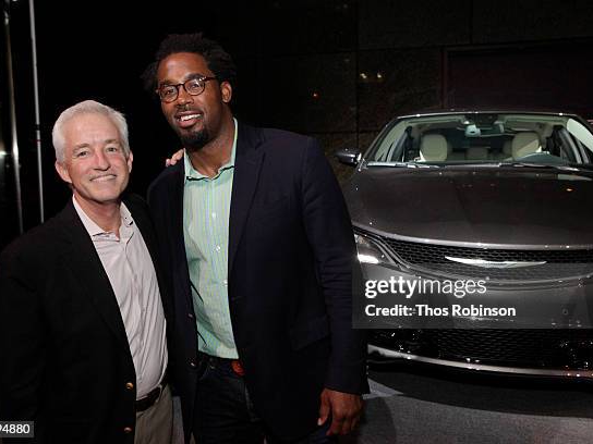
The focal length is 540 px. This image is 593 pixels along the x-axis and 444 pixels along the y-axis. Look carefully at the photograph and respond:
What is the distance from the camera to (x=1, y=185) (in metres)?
5.80

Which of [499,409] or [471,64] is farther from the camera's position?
[471,64]

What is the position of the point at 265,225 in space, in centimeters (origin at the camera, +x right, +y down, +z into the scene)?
(-8, 1, 146)

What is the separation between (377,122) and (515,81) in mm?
1834

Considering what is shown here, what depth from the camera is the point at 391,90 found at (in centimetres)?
742

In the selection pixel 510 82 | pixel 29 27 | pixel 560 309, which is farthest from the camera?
pixel 510 82

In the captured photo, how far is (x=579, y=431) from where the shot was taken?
257cm

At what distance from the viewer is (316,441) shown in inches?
63.2

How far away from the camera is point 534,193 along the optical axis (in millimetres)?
3017

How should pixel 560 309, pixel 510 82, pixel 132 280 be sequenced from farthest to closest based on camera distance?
pixel 510 82 → pixel 560 309 → pixel 132 280

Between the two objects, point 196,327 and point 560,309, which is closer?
point 196,327

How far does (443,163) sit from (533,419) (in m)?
1.72

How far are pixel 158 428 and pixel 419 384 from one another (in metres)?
1.89

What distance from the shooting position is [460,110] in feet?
13.9

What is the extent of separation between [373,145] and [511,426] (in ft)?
7.13

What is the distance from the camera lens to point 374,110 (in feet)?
24.6

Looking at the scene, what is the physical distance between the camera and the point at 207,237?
5.11 ft

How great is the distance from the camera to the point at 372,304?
2.75m

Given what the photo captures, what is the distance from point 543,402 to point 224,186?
7.35ft

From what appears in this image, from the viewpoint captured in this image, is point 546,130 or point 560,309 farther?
point 546,130

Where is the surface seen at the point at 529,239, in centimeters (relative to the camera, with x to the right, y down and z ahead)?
(110, 9, 258)

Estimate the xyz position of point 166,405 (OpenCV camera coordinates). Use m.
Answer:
(-0.41, 0.57, 1.69)

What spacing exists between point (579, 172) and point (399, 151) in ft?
4.17
